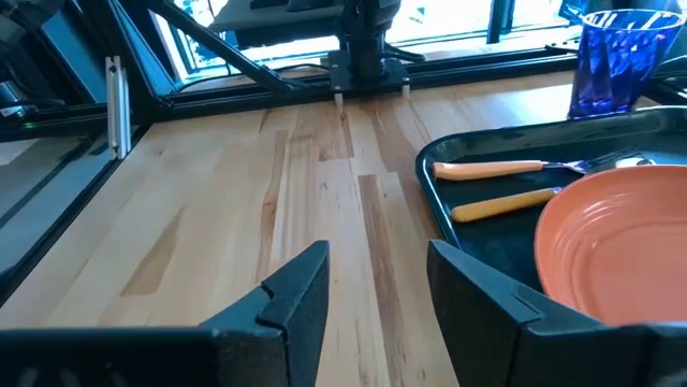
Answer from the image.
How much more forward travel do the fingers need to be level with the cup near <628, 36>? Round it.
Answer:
Around 0.29 metres to go.
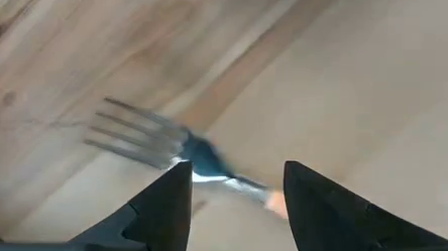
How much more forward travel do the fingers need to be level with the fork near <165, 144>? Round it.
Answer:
Around 0.05 metres to go.
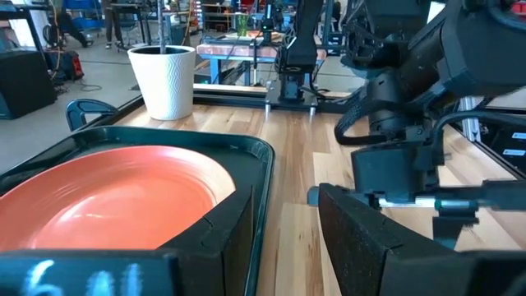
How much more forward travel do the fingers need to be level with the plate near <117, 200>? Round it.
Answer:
Around 0.20 metres to go.
